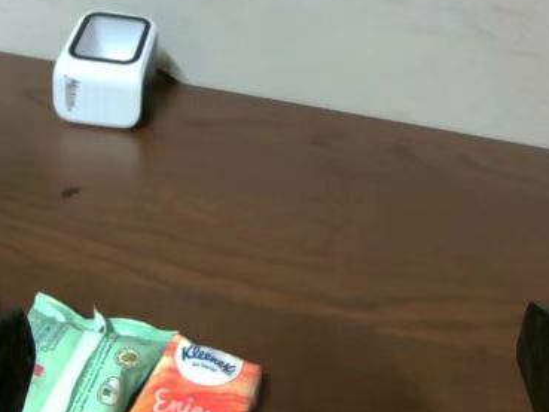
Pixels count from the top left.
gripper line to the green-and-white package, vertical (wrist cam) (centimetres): 10.7 down
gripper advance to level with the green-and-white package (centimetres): 10.4
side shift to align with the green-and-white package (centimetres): 8.3 to the left
